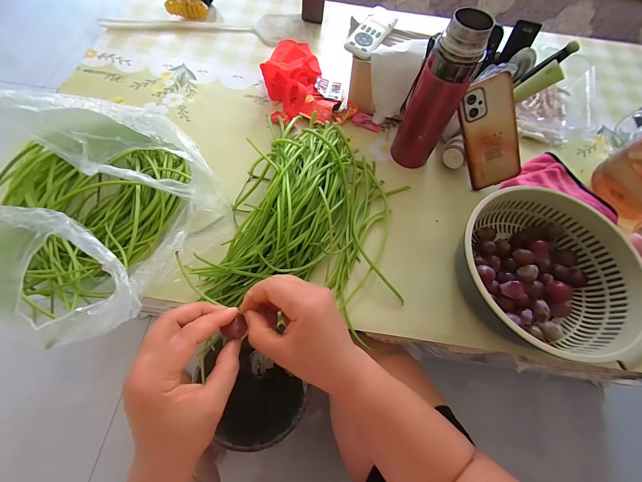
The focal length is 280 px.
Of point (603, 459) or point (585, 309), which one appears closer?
point (585, 309)

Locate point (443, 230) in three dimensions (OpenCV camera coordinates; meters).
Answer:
(0.196, -0.016, 0.447)

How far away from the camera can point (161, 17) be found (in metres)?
0.631

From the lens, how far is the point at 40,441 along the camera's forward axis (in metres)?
0.860

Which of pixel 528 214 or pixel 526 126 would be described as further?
pixel 526 126

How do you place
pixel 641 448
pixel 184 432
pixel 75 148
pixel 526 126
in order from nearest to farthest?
pixel 184 432 < pixel 75 148 < pixel 526 126 < pixel 641 448

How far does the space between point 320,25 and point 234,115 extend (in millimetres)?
350

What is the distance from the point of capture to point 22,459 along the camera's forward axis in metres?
0.829

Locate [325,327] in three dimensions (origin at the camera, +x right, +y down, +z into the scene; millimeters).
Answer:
(4, 74, 238)

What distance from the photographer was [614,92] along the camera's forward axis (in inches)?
24.54

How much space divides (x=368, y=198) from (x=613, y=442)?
1237 millimetres

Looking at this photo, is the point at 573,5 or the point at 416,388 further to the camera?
the point at 573,5

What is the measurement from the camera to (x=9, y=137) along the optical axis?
0.357m

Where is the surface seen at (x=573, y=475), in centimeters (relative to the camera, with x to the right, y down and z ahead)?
(101.6, 94.6, 112.9)

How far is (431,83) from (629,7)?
51.86 inches

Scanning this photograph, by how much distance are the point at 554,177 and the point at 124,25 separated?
36.48 inches

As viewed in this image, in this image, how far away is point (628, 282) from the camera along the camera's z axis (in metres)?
0.368

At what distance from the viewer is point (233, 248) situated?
0.376 metres

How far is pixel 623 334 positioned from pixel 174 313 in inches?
19.78

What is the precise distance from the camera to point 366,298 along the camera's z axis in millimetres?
398

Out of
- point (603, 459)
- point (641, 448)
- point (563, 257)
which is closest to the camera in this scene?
point (563, 257)

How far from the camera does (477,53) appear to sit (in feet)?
1.092

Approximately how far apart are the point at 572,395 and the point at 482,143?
1.101m
